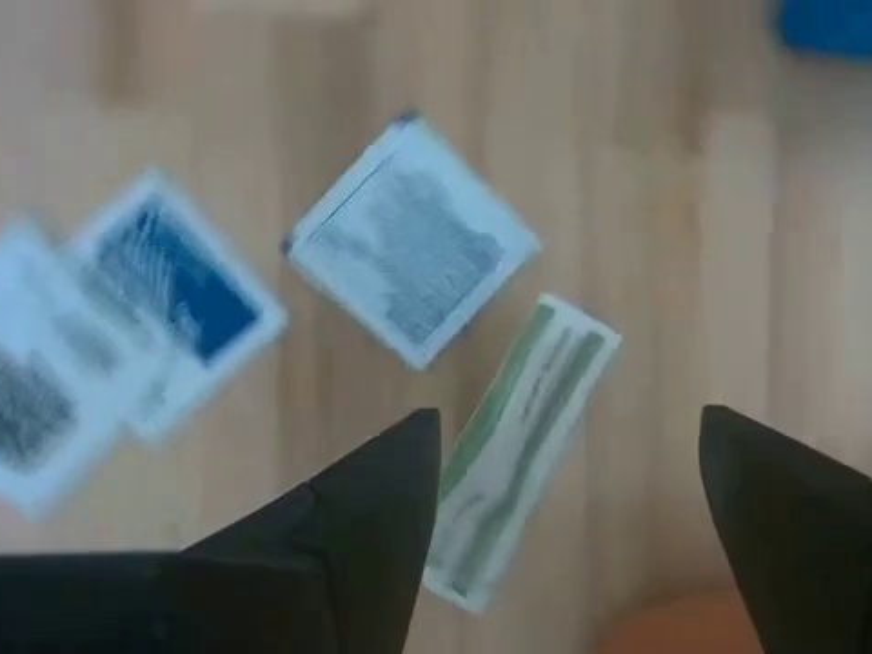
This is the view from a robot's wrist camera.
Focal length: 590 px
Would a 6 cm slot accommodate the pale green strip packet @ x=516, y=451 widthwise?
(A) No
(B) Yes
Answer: (B) Yes
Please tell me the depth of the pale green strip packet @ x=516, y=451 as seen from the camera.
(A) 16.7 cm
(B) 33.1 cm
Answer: (A) 16.7 cm
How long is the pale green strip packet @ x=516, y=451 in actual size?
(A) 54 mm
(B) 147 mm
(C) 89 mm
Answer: (C) 89 mm
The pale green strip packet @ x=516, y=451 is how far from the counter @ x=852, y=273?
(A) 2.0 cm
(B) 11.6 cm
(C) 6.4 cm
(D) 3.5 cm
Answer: (B) 11.6 cm
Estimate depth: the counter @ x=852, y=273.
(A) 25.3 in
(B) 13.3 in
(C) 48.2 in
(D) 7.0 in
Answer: (D) 7.0 in
